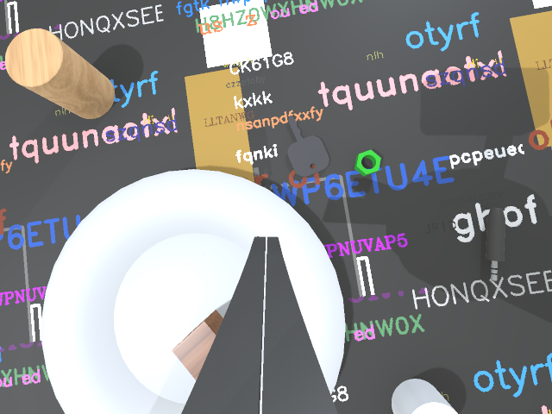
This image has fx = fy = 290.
(1) how much do we shift the wrist sideways to center the fingers on the plate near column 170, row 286
In m, please.
Solution: 0.074 to the left
(2) What's the distance from the claw tips to the plug, in m? Leave out the unit.
Solution: 0.179
(3) gripper-frame offset to the cube, in m?
Solution: 0.045 to the left, then 0.101 down, then 0.030 forward
